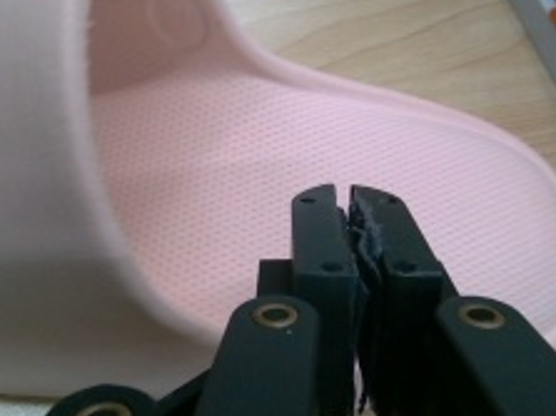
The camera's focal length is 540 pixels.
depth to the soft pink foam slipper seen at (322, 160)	147 millimetres
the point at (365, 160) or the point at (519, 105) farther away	The point at (519, 105)
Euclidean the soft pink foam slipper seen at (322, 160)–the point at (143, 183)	48 millimetres
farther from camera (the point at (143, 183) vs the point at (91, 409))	The point at (143, 183)
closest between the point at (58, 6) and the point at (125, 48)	The point at (58, 6)
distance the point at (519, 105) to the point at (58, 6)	181 millimetres
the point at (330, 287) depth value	79 millimetres
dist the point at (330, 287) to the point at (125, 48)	89 millimetres
